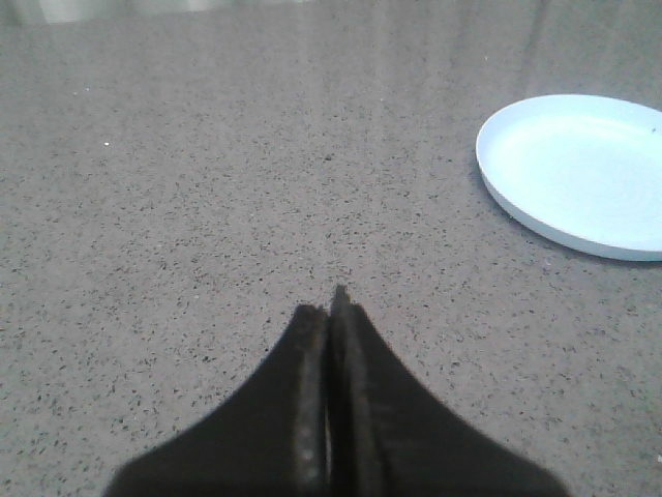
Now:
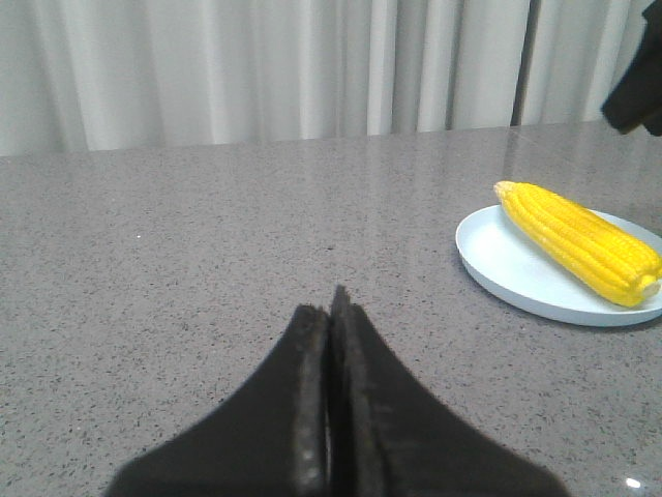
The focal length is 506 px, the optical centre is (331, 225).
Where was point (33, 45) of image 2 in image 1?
out of view
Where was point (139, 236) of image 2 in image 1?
[107, 143]
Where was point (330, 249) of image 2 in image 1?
[328, 159]
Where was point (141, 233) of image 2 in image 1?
[109, 139]
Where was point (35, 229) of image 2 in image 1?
out of view
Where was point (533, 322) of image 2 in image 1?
[560, 255]
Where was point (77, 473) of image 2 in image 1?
[48, 451]
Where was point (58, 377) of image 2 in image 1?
[22, 330]
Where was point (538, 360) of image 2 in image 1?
[564, 305]
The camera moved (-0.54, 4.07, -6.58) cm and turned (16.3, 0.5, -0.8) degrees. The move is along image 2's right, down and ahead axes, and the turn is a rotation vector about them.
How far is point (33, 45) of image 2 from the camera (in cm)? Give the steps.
Match in image 1: out of view, so can't triangulate
Estimated depth ≈ 67.5 cm
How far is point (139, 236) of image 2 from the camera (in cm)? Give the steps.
Match in image 1: (107, 143)
Lens distortion: small
With the camera's turn undone = (107, 143) rotated by (-16.3, -0.5, 0.8) degrees = (103, 285)
Parallax in y = 285 − 236 = 49 px
Pixels from centre = 285 − 225 = 60 px
Depth = (focal length × move down − pixels from centre × move ahead) ÷ parallax = (506 × 4.07 − 60 × (-6.58)) ÷ 49 = (2059.42 − (-394.8)) ÷ 49 = 2454.22 ÷ 49 = 50.1 cm
